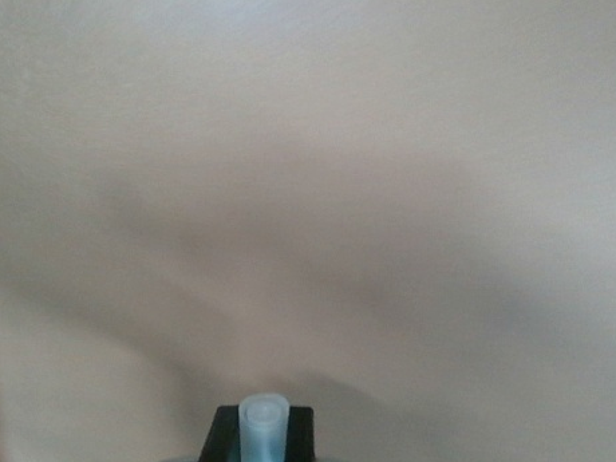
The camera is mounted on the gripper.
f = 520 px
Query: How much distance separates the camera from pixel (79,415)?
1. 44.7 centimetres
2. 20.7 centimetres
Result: 2.
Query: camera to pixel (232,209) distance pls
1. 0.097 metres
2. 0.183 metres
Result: 2.
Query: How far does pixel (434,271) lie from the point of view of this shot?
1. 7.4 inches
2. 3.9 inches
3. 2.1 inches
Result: 1.
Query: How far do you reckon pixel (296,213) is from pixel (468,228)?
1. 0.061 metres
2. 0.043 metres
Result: 1.
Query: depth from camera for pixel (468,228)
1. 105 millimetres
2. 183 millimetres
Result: 2.
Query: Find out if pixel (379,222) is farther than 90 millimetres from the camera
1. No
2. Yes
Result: 2.
